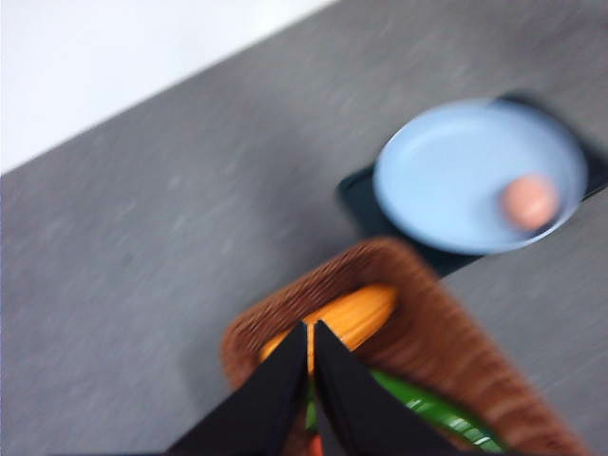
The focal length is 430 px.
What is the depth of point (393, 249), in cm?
40.7
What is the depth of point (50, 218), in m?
0.618
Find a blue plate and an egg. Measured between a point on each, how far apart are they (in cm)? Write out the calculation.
Blue plate: pixel (444, 170), depth ≈ 51.6 cm
Egg: pixel (530, 197), depth ≈ 44.6 cm
Gap across the image ≈ 7.7 cm
Depth gap = 51.6 - 44.6 = 7.0 cm
Straight-line distance = sqrt(gap across the image^2 + depth gap^2) = sqrt(7.7^2 + 7.0^2) = 10.4 cm
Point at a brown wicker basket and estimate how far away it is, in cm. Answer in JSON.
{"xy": [429, 344], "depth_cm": 40.2}
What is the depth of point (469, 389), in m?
0.369
